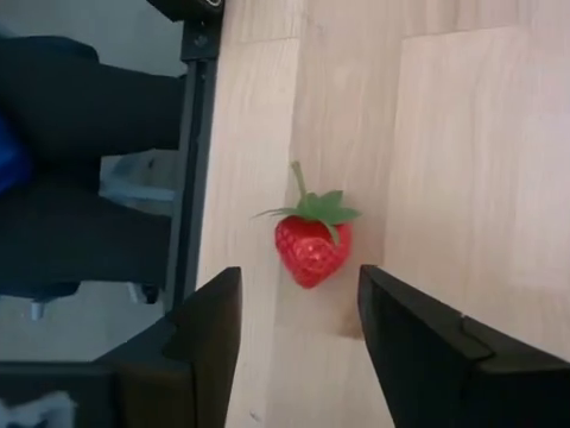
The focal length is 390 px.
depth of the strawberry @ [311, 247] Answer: 14.6 cm.
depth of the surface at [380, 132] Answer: 17.0 cm.
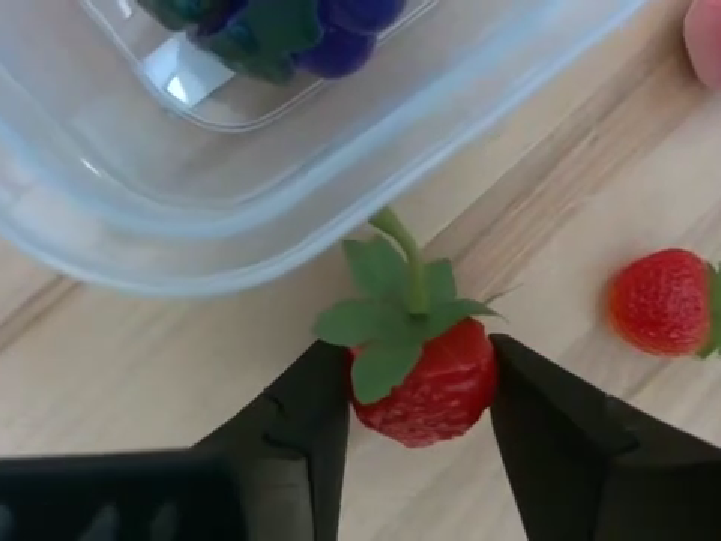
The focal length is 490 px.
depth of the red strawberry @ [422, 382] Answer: 8.9 cm.
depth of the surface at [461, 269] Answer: 11.4 cm.
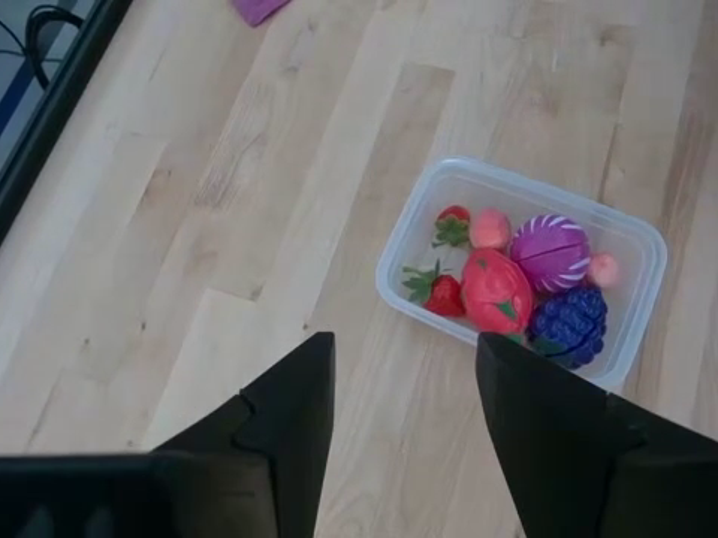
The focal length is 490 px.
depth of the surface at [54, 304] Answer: 41.8 cm.
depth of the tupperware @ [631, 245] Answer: 33.2 cm.
